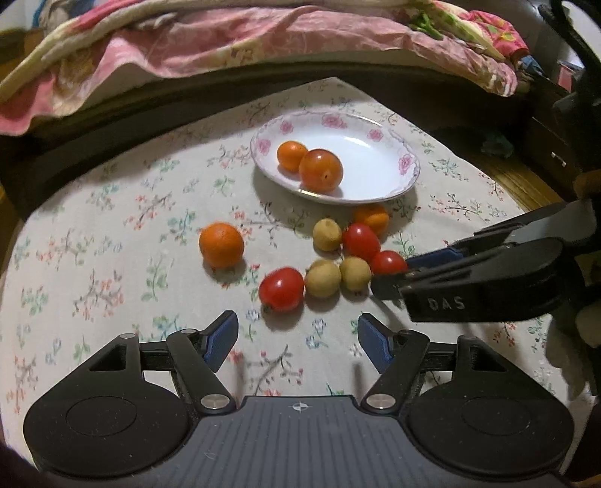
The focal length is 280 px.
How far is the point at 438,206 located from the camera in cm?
29.2

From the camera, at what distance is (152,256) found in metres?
0.223

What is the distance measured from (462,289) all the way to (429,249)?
0.160 meters

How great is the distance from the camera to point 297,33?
1.085 feet

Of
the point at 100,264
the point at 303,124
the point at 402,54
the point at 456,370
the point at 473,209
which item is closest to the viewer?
the point at 456,370

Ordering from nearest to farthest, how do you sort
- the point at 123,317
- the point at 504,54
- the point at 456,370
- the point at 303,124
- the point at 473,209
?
the point at 456,370 → the point at 123,317 → the point at 473,209 → the point at 303,124 → the point at 504,54

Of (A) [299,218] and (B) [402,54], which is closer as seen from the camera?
(A) [299,218]

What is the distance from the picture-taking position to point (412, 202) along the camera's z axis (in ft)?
0.940

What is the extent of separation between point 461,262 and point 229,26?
0.402 metres

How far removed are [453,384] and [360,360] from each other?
0.130 m

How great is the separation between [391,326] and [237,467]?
181mm

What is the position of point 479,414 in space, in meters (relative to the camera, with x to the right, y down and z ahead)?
(0.041, 0.038, 0.048)

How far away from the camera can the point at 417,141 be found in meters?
0.368

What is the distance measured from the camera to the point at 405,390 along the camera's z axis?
6.4 centimetres

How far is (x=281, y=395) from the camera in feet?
0.542

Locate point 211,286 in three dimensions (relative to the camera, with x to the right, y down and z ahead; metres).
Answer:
(-0.071, 0.026, 0.211)

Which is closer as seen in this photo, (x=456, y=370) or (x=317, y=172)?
(x=456, y=370)

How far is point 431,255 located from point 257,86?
339 millimetres

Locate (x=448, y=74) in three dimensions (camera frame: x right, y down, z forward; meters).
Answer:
(0.375, -0.458, 0.541)

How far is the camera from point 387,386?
0.067m

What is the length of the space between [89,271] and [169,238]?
0.087 meters

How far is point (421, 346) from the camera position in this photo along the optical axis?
87mm

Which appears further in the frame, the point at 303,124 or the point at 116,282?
the point at 303,124
